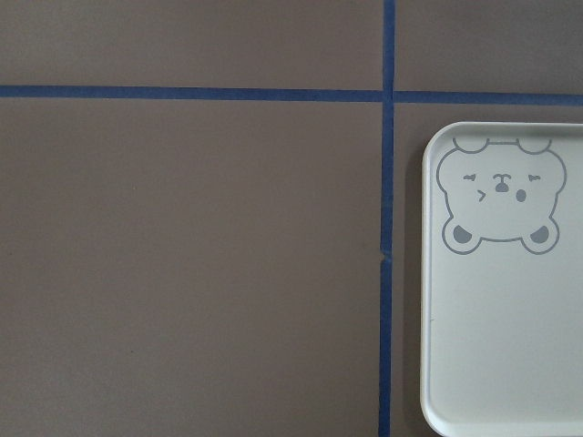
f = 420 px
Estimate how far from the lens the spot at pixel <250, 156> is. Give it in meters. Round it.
0.36 m.

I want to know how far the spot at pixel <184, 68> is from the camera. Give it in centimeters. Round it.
35 cm.

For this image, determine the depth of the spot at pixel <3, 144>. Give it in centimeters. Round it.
35 cm.

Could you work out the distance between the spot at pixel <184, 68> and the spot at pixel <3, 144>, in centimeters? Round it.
16 cm.

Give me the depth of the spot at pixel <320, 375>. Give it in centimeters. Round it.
36 cm.

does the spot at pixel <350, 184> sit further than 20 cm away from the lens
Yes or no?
Yes.

